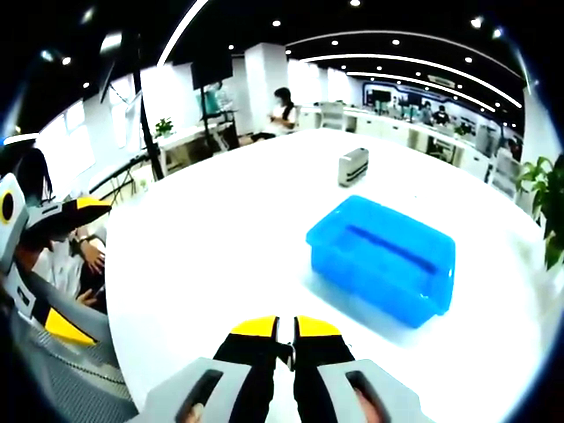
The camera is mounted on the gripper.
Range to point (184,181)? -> 48.7 centimetres
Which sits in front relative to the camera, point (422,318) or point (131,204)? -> Point (422,318)
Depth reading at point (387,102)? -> 381.2 centimetres
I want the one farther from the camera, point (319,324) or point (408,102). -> Point (408,102)
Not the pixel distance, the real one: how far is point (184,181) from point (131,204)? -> 19.3 centimetres
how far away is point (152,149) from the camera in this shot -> 60.3 centimetres
